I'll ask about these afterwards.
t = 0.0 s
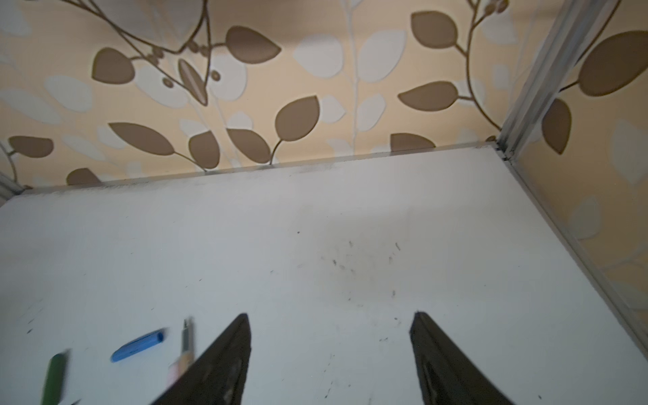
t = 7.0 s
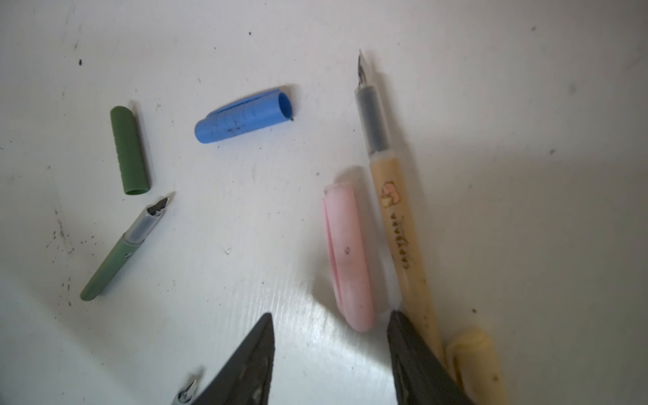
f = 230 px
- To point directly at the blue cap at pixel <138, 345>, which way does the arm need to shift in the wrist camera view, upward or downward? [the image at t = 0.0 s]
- Down.
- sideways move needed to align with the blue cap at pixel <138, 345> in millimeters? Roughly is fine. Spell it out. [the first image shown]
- Two hundred forty-four millimetres to the left.
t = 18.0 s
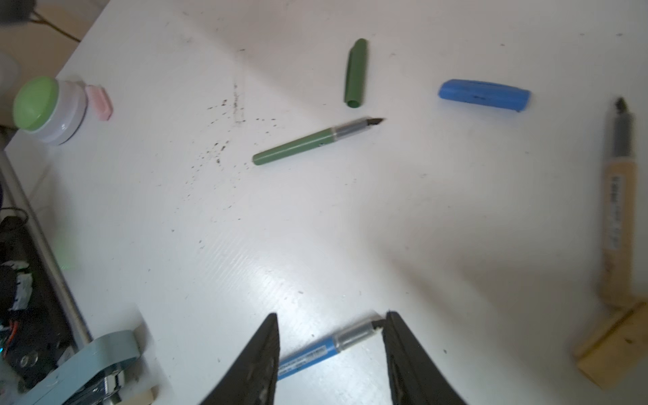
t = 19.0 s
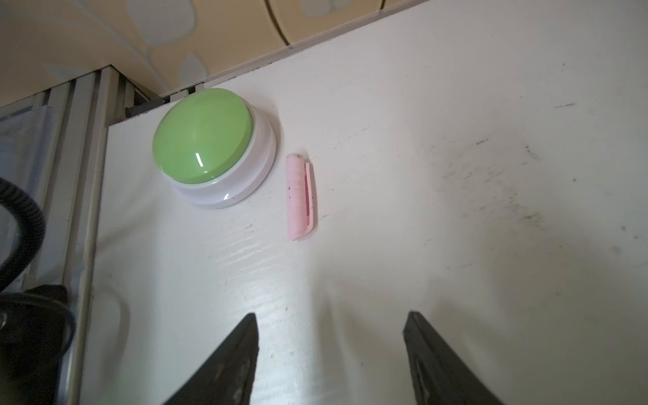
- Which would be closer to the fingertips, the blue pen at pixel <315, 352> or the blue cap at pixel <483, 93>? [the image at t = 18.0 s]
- The blue pen.
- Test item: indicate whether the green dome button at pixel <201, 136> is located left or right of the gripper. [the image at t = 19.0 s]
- Left.
